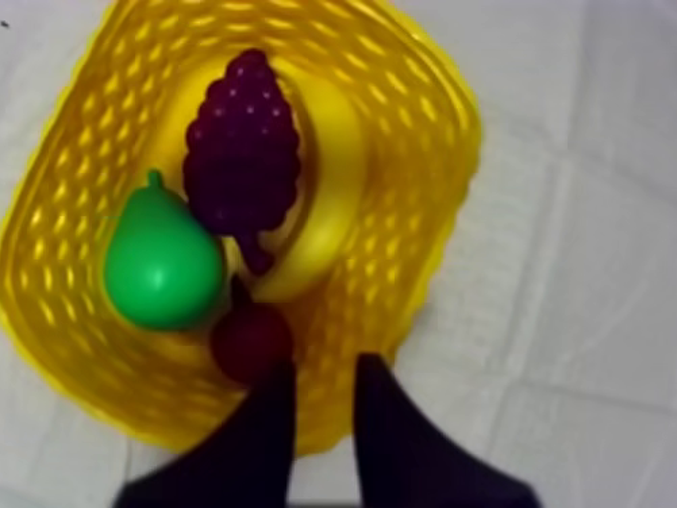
How much distance lies between the green pear at (x=160, y=264) and the yellow basket at (x=430, y=147), point to point (cm)?

Approx. 14.2 cm

How far is the banana at (x=329, y=203) located from the small red fruit at (x=252, y=341) (cm)?

Approx. 8.5 cm

Compute the depth of the yellow basket at (x=430, y=147) in camera coordinates. Give it in cm.

Approx. 25.2 cm

From where the camera is, is the point at (x=214, y=145) the more distant one compared to the banana at (x=329, y=203)? Return a boolean.

False

Please compute the straight-line distance between the point at (x=492, y=261) and the point at (x=260, y=191). Give it in cm.

Approx. 16.4 cm

